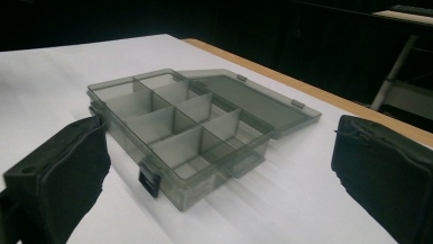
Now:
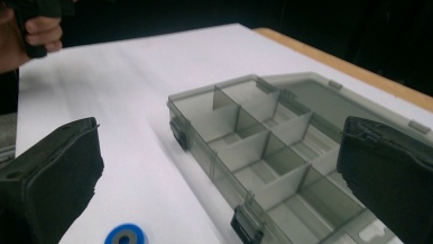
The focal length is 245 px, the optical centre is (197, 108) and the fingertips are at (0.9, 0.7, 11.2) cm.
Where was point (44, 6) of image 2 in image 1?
out of view
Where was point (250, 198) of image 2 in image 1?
[151, 153]
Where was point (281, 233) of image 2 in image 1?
[172, 173]
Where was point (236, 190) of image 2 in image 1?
[141, 150]
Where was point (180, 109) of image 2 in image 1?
[98, 96]
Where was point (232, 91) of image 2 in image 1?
[149, 82]
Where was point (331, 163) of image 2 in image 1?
[226, 130]
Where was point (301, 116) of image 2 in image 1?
[202, 96]
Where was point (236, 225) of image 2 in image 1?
[142, 179]
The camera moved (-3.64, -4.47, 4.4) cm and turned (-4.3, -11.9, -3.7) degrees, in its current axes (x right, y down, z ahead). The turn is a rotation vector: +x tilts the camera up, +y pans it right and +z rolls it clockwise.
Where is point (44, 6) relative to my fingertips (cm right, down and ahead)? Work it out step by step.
Match in image 1: out of view, so can't triangulate
Depth by eye ≈ 22.7 cm
Right of the camera ≈ -14.3 cm
Down from the camera ≈ -9.6 cm
Offset = (right, down, depth) - fingertips = (-14.3, -9.6, 22.7) - (0.9, 0.7, 11.2) = (-15.2, -10.3, 11.5) cm
Between the fingers? no
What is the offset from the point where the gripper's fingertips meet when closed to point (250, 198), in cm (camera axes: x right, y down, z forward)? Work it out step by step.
Match in image 1: (151, 153)
Lens distortion: small
Without the rotation = (151, 153) rotated by (4.3, 11.9, 3.7) degrees = (200, 132)
Disparity in y = 132 - 198 = -66 px
Pixels from centre = 132 - 108 = 24 px
Depth = (focal length * move down - pixels from centre * move ahead) / disparity = (245 * (-4.47) - 24 * 4.4) / (-66) = (-1095.15 - 105.6) / (-66) = -1200.75 / (-66) = 18.2 cm
Right of the camera = (x - centre x) * depth / focal length = (250 - 197) * 18.2 / 245 = 3.9 cm
Down from the camera = (y - centre y) * depth / focal length = (198 - 108) * 18.2 / 245 = 6.7 cm
Offset = (right, down, depth) - fingertips = (3.9, 6.7, 18.2) - (0.9, 0.7, 11.2) = (3.0, 6.0, 7.0) cm
Between the fingers? no
